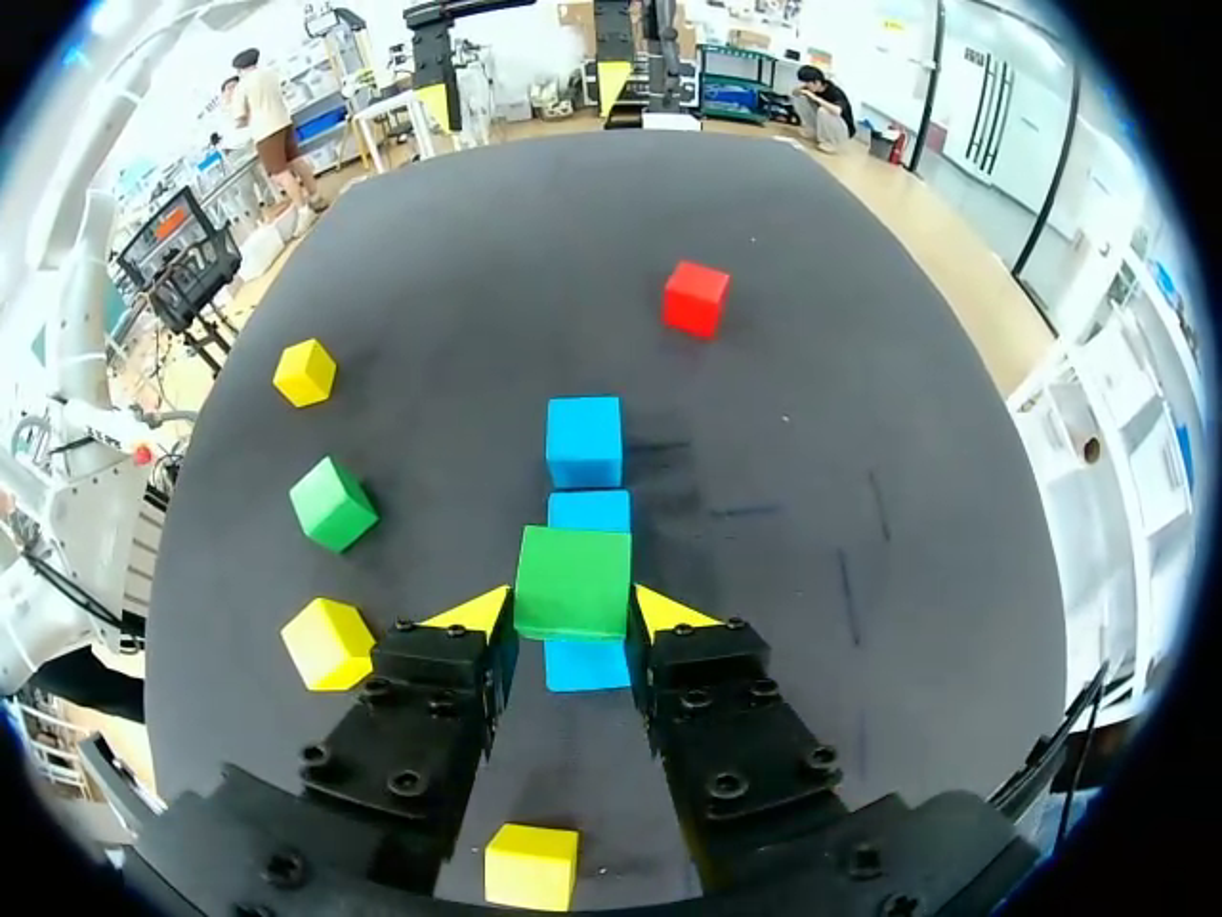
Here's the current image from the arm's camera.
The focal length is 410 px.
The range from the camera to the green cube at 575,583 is 99 mm.
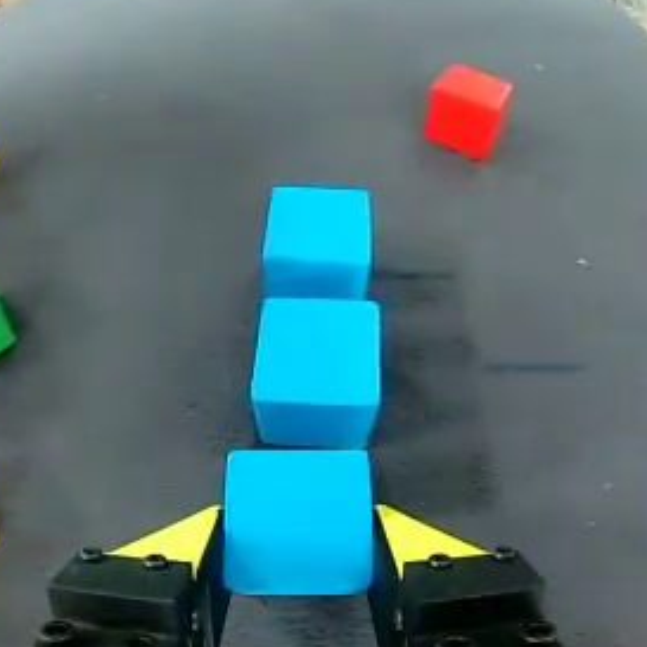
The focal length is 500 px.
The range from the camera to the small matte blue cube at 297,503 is 95 mm.
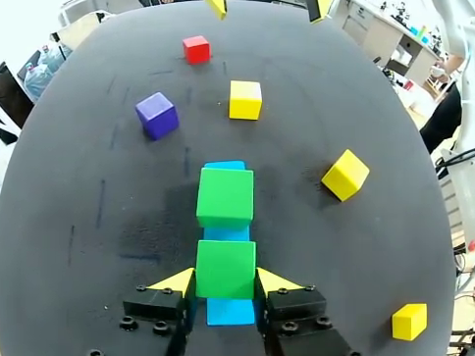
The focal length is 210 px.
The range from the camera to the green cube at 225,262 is 96 mm.
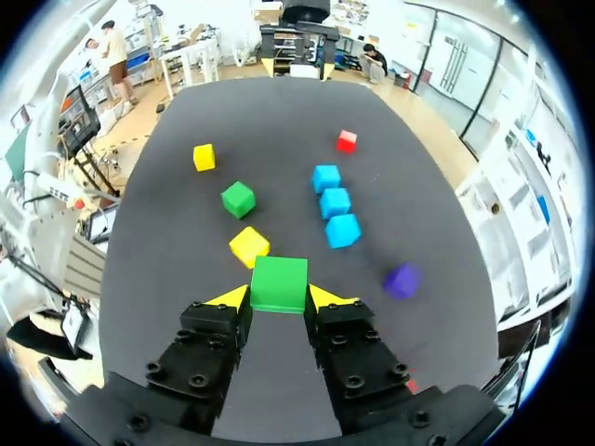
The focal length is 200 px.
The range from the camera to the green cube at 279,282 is 100 mm.
